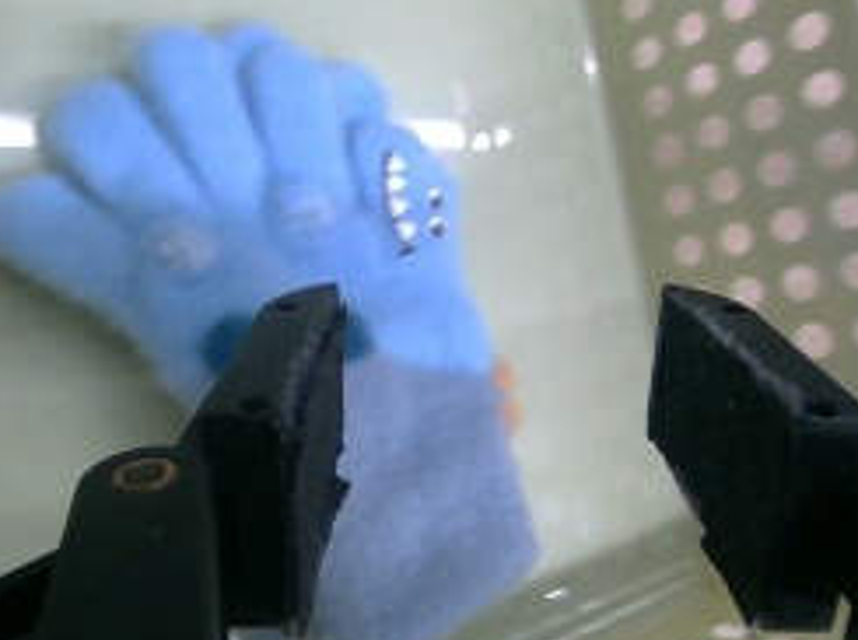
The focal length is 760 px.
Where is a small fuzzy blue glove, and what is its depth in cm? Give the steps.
Location: (239, 187)
Endpoints: (119, 81), (513, 586)
Span in pixels = sqrt((513 - 119)^2 + (586 - 81)^2) = 641 px
Actual span: about 13.1 cm
Depth = focal length * actual span / span in pixels = 760 * 13.1 / 641 = 15.5 cm
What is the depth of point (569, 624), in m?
0.206
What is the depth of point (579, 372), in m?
0.223
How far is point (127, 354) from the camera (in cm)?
16.0
